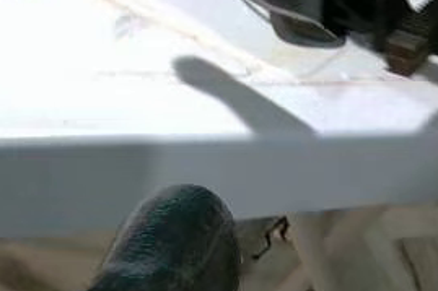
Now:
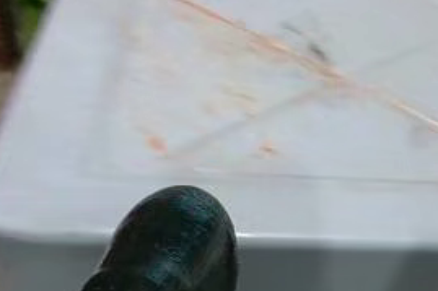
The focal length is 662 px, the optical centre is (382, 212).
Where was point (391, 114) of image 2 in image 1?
[93, 3]
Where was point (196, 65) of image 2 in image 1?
out of view
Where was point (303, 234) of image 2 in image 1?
out of view
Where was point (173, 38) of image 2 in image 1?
out of view
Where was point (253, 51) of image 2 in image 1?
out of view
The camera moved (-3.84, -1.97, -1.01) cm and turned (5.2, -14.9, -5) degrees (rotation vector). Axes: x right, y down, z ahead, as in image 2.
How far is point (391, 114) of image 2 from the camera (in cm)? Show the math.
In image 1: (93, 3)
Lens distortion: small
With the camera's turn undone = (93, 3) rotated by (-5.2, 14.9, 5) degrees = (300, 65)
Shift in x = 300 - 391 = -91 px
Pixels from centre = 300 - 382 = -82 px
Depth = (focal length * move right - pixels from centre * move ahead) / shift = (662 * (-3.84) - (-82) * (-1.01)) / (-91) = (-2542.08 - 82.82) / (-91) = -2624.9 / (-91) = 28.8 cm
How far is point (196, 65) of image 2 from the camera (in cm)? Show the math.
In image 1: out of view, so can't triangulate
Estimated depth: about 28.0 cm
